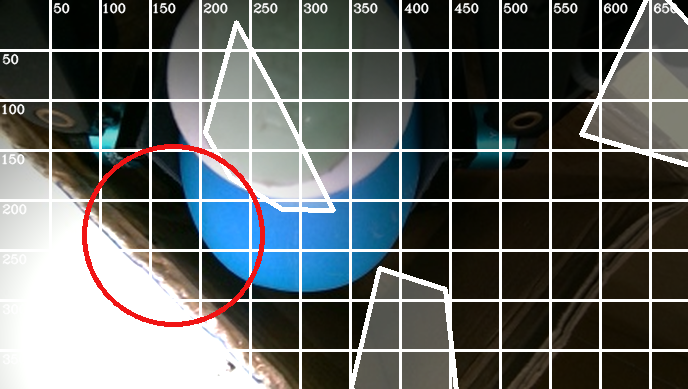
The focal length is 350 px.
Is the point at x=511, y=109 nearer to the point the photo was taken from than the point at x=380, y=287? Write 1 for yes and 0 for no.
1

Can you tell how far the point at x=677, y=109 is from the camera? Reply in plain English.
Around 260 mm.

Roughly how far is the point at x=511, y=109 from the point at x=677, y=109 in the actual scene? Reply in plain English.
It comes to 291 mm.

